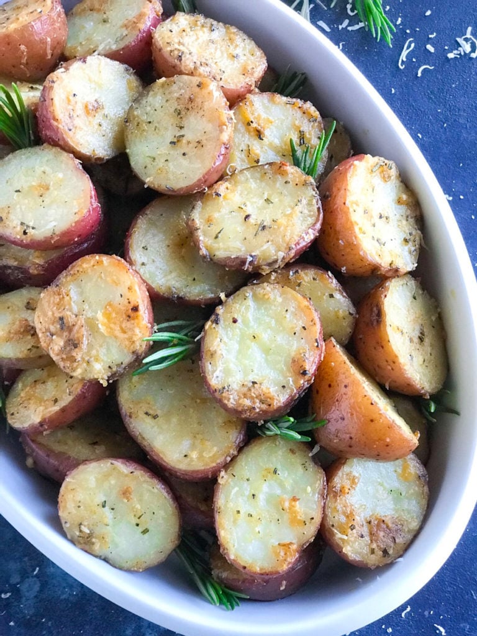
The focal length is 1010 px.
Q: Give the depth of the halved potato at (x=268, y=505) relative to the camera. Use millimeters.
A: Around 374 millimeters.
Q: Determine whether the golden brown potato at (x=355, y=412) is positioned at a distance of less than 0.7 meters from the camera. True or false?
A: True.
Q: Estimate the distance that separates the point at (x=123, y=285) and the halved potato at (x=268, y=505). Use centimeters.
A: Around 9.7 centimeters.
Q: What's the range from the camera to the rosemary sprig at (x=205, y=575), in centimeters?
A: Around 39.2 centimeters.
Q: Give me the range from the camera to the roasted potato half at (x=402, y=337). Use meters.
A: Around 0.382 meters.
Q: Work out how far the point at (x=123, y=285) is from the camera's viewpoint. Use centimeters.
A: Around 36.2 centimeters.
